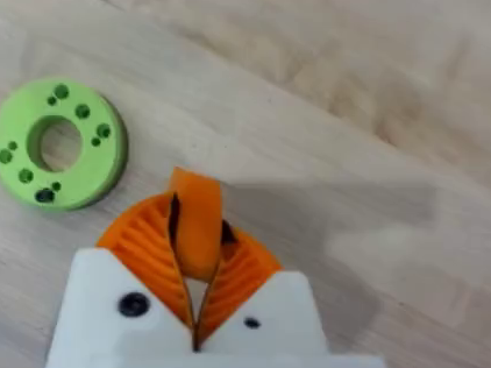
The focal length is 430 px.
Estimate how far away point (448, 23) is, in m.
0.29
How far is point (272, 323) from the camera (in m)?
0.14
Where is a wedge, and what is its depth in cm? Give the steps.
Location: (196, 221)
Opposite edges: (169, 225), (222, 225)
Apparent size = 222 - 169 = 53 px
Actual size ≈ 2.3 cm
Distance from the camera = focal length · actual size / apparent size = 430 · 2.3 / 53 = 18.7 cm
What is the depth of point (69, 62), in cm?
30.1
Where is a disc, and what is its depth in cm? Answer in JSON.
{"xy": [58, 142], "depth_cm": 30.1}
